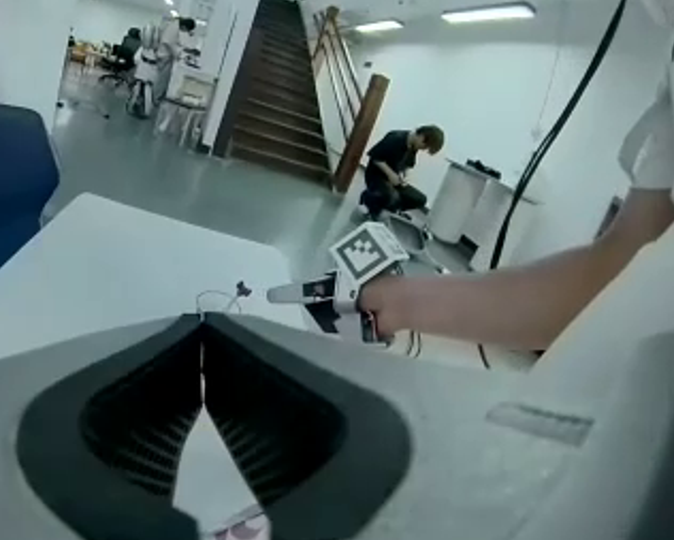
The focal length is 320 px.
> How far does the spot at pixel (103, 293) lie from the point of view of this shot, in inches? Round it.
About 20 in from the camera.
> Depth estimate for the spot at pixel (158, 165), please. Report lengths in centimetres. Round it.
Estimated at 221 cm.
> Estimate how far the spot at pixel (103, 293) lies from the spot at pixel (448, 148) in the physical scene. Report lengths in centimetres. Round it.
~389 cm
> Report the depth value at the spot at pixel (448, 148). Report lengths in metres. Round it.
Depth: 3.71 m.
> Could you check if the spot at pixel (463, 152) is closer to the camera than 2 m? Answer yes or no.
no
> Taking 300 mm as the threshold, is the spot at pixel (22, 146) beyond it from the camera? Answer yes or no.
yes
